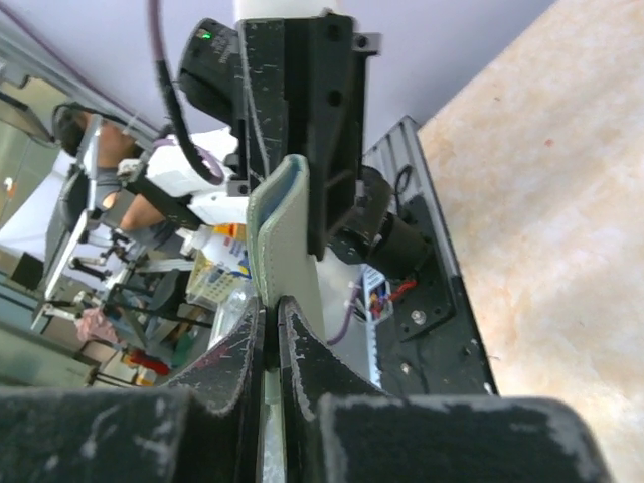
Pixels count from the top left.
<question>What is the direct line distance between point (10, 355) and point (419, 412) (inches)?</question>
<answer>223 inches</answer>
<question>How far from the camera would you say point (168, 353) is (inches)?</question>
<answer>151 inches</answer>
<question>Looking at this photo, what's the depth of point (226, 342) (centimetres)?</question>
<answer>10 centimetres</answer>
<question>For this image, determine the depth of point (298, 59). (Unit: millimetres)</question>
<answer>217 millimetres</answer>
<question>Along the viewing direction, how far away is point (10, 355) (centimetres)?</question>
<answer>441 centimetres</answer>
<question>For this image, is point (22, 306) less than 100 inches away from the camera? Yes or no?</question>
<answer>No</answer>
